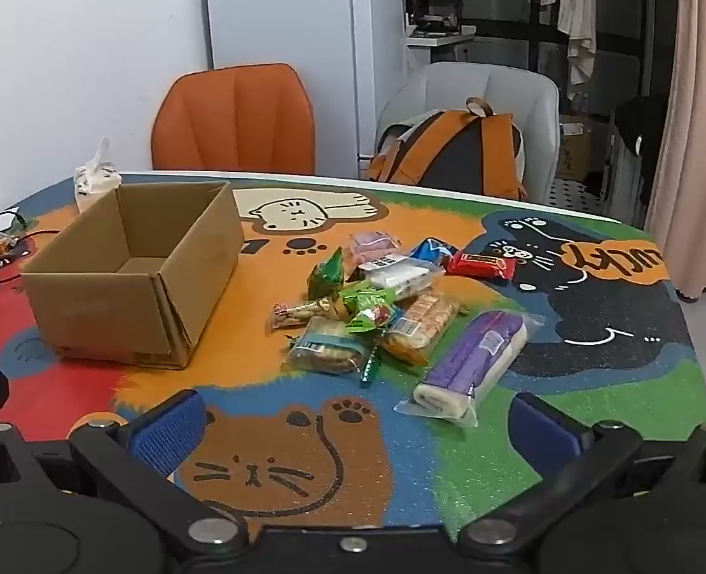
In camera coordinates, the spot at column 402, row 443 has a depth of thirty-two centimetres.
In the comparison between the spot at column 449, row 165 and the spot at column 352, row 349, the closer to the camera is the spot at column 352, row 349.
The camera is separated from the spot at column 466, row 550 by five centimetres.
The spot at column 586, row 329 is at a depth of forty-two centimetres.
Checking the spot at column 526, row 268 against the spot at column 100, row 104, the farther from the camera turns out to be the spot at column 100, row 104.
